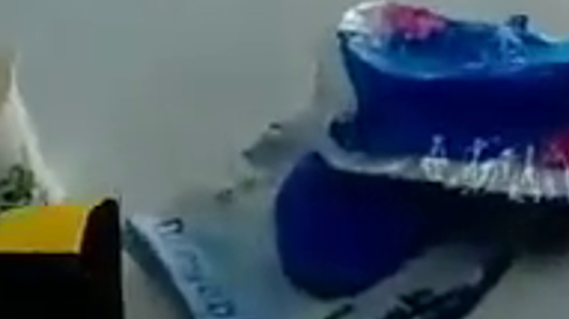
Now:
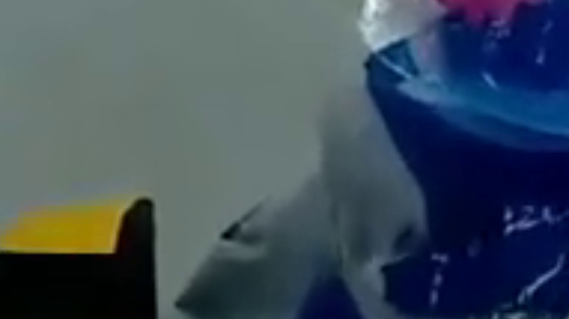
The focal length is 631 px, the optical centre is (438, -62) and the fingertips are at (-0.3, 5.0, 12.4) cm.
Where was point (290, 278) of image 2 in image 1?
[295, 149]
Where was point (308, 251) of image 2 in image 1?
[309, 137]
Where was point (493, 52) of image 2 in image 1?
[413, 48]
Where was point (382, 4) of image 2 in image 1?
[357, 18]
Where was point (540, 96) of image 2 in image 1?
[419, 60]
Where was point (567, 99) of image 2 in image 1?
[434, 63]
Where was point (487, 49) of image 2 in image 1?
[411, 47]
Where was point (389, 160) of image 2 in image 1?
[342, 78]
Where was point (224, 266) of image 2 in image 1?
[268, 141]
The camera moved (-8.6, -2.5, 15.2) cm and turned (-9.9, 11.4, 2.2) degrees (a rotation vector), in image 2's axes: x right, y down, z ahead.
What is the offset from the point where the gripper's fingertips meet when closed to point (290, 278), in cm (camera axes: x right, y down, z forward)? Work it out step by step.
In image 1: (295, 149)
Lens distortion: too large to triangulate
Estimated depth ≈ 13.3 cm
Right of the camera ≈ -3.6 cm
Down from the camera ≈ 8.2 cm
Offset = (right, down, depth) - fingertips = (-3.6, 8.2, 13.3) - (-0.3, 5.0, 12.4) = (-3.3, 3.2, 0.9) cm
Between the fingers? no
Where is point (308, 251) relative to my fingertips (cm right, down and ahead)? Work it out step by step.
In image 1: (309, 137)
Lens distortion: large, but it mostly cancels out here
Corrected for the turn = (309, 137) rotated by (9.9, -11.4, -2.2) degrees = (185, 38)
Disparity in y = 38 - 251 = -213 px
Pixels from centre = 38 - (-62) = 100 px
Depth = (focal length · move down - pixels from centre · move ahead) / disparity = (631 · (-2.5) - 100 · 15.2) / (-213) = (-1577.5 - 1520) / (-213) = -3097.5 / (-213) = 14.5 cm
Right of the camera ≈ -3.4 cm
Down from the camera ≈ 8.0 cm
Offset = (right, down, depth) - fingertips = (-3.4, 8.0, 14.5) - (-0.3, 5.0, 12.4) = (-3.1, 3.0, 2.1) cm
Between the fingers? no
